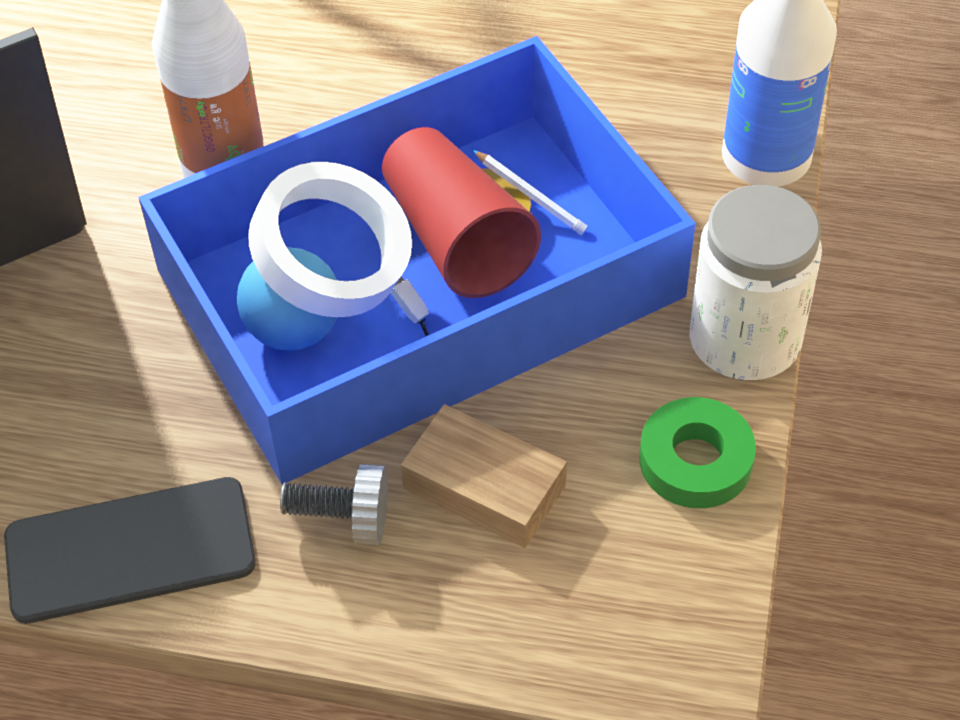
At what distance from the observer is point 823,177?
2.23 meters

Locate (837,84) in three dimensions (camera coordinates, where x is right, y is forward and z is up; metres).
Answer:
(0.484, 2.326, 0.373)

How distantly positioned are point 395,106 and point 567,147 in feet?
0.43

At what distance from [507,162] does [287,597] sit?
37.2 cm

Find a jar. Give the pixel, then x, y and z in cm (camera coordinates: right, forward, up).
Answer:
[755, 282], at (16.5, 103.2, 4.7)

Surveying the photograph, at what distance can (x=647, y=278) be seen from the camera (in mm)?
1112

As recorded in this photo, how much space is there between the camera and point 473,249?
1147 millimetres

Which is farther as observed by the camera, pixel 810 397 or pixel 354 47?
pixel 810 397

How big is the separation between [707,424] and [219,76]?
38.2cm

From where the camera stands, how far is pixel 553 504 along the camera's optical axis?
1.06 metres

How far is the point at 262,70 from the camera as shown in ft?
4.24

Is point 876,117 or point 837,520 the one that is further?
point 876,117

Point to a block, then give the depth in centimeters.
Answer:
[484,475], 104.0 centimeters

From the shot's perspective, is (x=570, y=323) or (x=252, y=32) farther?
(x=252, y=32)

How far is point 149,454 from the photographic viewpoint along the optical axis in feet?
3.56

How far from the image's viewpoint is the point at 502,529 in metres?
1.04

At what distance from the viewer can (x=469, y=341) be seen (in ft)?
3.48

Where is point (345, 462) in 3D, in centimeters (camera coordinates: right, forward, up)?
(-8.5, 108.0, -6.4)

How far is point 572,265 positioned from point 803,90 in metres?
0.19
